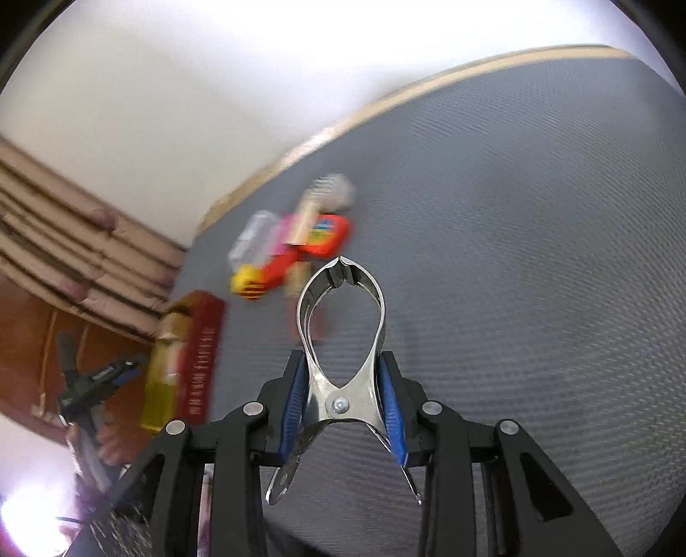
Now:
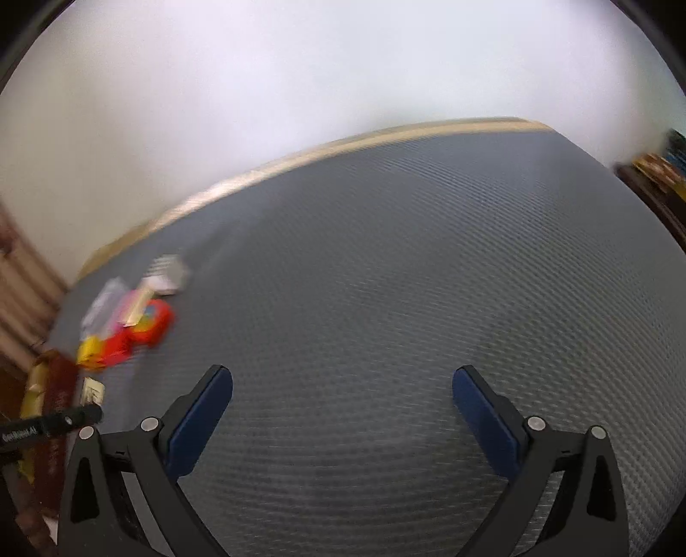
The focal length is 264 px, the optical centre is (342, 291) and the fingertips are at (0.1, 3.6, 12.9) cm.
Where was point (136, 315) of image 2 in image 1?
[304, 233]
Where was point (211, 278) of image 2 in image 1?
[382, 190]
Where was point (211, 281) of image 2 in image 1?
[384, 192]
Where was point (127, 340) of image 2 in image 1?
[295, 260]
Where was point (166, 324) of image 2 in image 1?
[345, 235]
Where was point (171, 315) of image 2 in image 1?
[348, 226]
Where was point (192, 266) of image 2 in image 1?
[355, 183]
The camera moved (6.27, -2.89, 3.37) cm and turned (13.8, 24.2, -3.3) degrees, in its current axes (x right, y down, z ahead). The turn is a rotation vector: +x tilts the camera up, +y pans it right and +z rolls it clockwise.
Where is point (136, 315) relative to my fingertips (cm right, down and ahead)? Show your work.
Match in image 1: (304, 233)
Lens distortion: too large to triangulate
Depth by eye ~ 21.5 cm
Right of the camera ~ -21.8 cm
Down from the camera ~ 2.6 cm
From the fingertips = (right, down, depth) - fingertips = (-21.8, 2.6, 21.5) - (0.1, 3.6, 12.9) = (-21.9, -1.0, 8.6) cm
Is that point where the fingertips would close? no
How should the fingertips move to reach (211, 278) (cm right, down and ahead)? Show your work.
Match in image 1: (382, 190)
Lens distortion: too large to triangulate
Depth by eye ~ 23.8 cm
Right of the camera ~ -13.0 cm
Down from the camera ~ -1.2 cm
From the fingertips = (right, down, depth) - fingertips = (-13.0, -1.2, 23.8) - (0.1, 3.6, 12.9) = (-13.1, -4.8, 10.9) cm
Is that point where the fingertips would close? no
